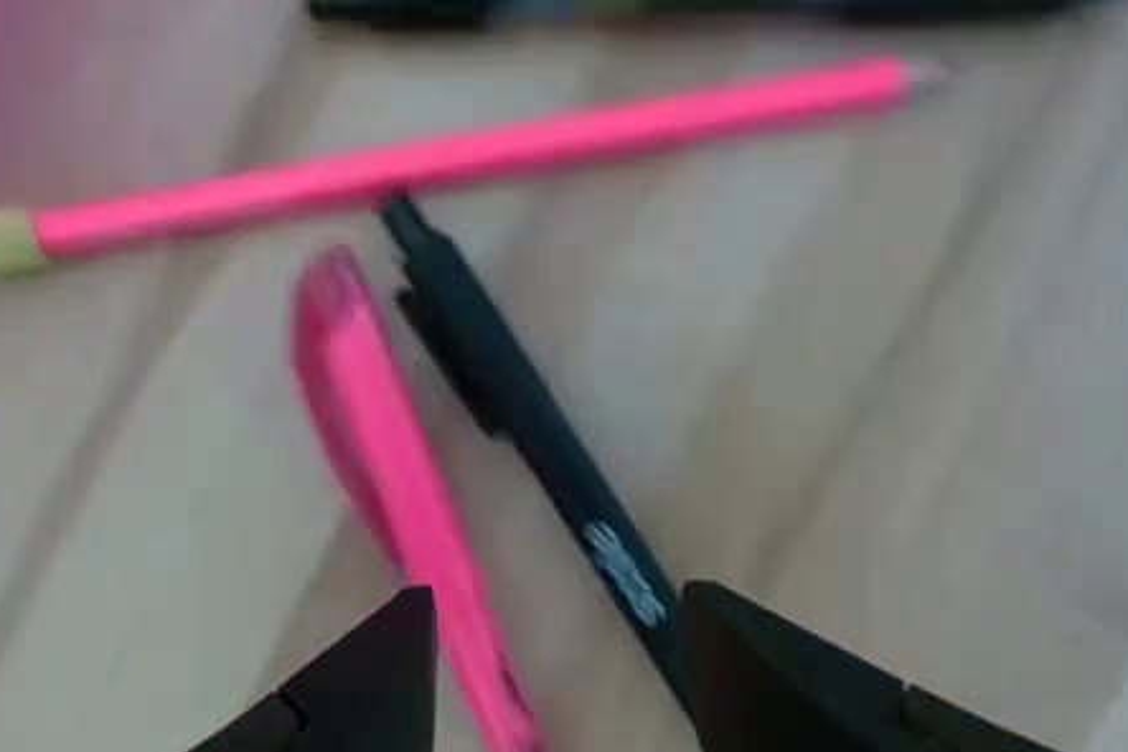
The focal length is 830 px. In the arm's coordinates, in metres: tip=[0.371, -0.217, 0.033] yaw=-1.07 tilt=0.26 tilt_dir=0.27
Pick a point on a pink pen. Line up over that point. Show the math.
Pink pen: at (420, 532)
Where the gripper would land: (524, 556)
Gap right in the picture: about -0.019 m
Gap up in the picture: about 0.006 m
Picture right, in the arm's axes = (cos(yaw), sin(yaw)) = (cos(-1.07), sin(-1.07)) = (0.480, -0.877)
Picture up, in the arm's axes = (-sin(yaw), cos(yaw)) = (0.877, 0.480)
Move = gap right * picture right + gap up * picture up = -0.019 * (0.480, -0.877) + 0.006 * (0.877, 0.480) = (-0.004, 0.020) m
Target = tip + move = (0.371, -0.217) + (-0.004, 0.020) = (0.367, -0.197) m
Length of the move = sqrt((-0.004)^2 + 0.020^2) = 0.02040 m
Lined up before moving (within 0.02 m)? 0.02040 >= 0.02, so no
